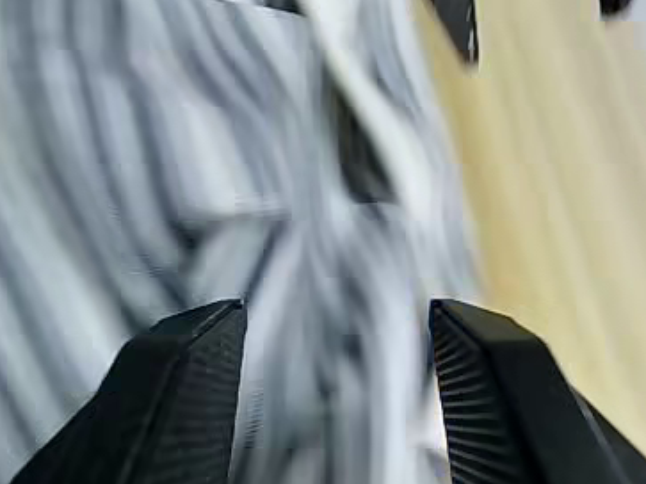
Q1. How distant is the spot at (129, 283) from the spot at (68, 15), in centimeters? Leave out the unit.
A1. 7

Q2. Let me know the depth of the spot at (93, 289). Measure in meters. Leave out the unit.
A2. 0.12

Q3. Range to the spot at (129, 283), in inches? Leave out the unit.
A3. 5

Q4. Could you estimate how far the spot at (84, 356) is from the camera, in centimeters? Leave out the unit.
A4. 11

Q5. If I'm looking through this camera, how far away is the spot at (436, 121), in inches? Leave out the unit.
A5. 11

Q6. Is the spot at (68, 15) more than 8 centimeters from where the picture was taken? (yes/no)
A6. yes

